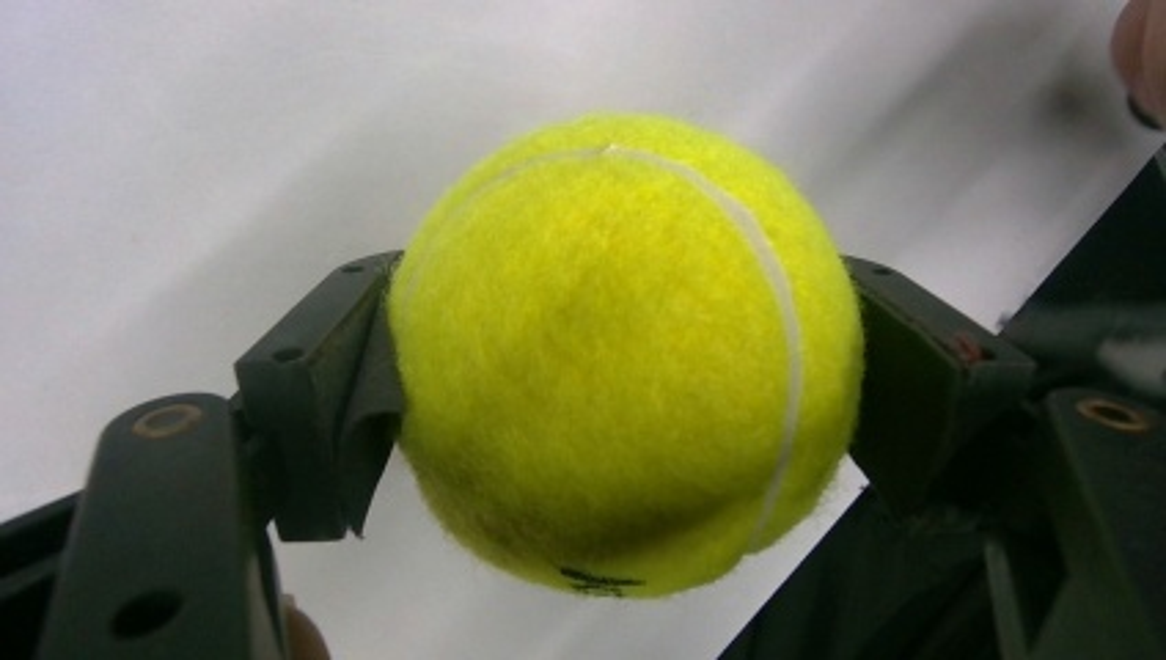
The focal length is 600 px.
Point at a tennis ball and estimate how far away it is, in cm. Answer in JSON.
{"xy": [625, 328], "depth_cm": 5.7}
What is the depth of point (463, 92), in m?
0.149
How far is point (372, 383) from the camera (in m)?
0.072
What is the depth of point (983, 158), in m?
0.194
